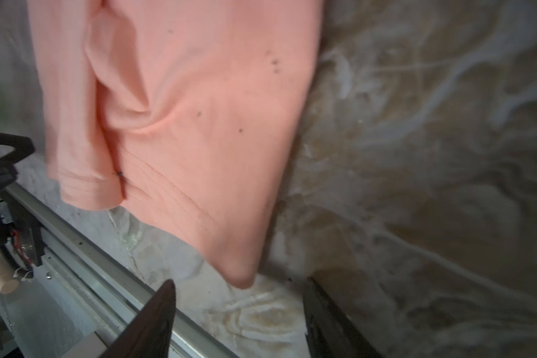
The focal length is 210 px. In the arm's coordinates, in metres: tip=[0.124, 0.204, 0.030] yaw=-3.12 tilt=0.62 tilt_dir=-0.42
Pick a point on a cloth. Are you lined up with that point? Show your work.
Cloth: at (176, 76)
Spot straight below the gripper: (242, 285)
Offset right in the picture ~ -0.033 m
Offset up in the picture ~ 0.089 m
Picture right, in the arm's axes = (cos(yaw), sin(yaw)) = (cos(-3.12), sin(-3.12)) = (-1.000, -0.022)
Picture up, in the arm's axes = (-sin(yaw), cos(yaw)) = (0.022, -1.000)
Move = offset right * picture right + offset up * picture up = -0.033 * (-1.000, -0.022) + 0.089 * (0.022, -1.000) = (0.035, -0.088) m
Target = tip + move = (0.124, 0.204) + (0.035, -0.088) = (0.159, 0.116) m
Length of the move = sqrt(0.035**2 + (-0.088)**2) = 0.095 m
Lined up (within 0.02 m)? 0.095 >= 0.02, so no
